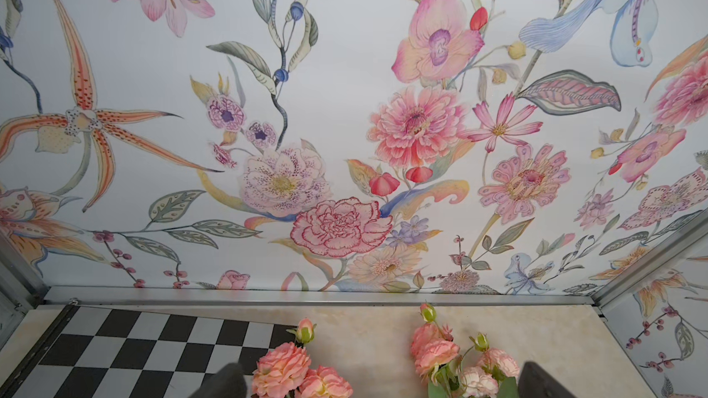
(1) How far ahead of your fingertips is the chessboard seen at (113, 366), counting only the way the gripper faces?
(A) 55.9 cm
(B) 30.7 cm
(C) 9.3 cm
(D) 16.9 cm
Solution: (D)
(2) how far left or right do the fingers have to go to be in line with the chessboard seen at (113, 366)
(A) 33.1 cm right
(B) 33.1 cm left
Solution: (B)
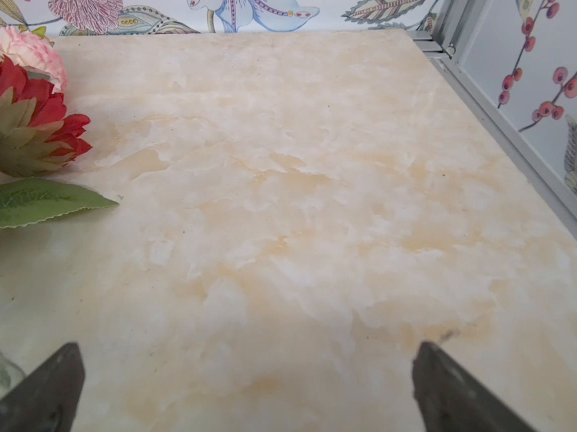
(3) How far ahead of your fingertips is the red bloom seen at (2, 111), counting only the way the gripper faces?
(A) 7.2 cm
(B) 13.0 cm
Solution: (B)
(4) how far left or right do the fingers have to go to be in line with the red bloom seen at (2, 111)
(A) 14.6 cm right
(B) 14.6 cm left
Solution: (B)
